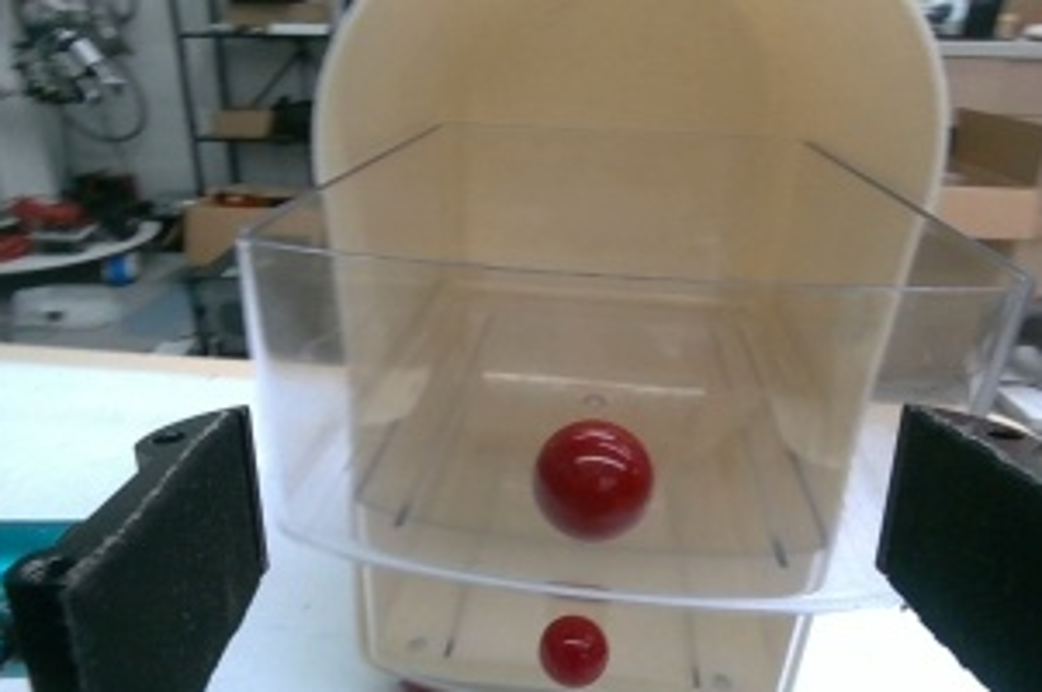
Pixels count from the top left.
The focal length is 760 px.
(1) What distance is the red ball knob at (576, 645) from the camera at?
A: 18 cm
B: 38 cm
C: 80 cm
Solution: A
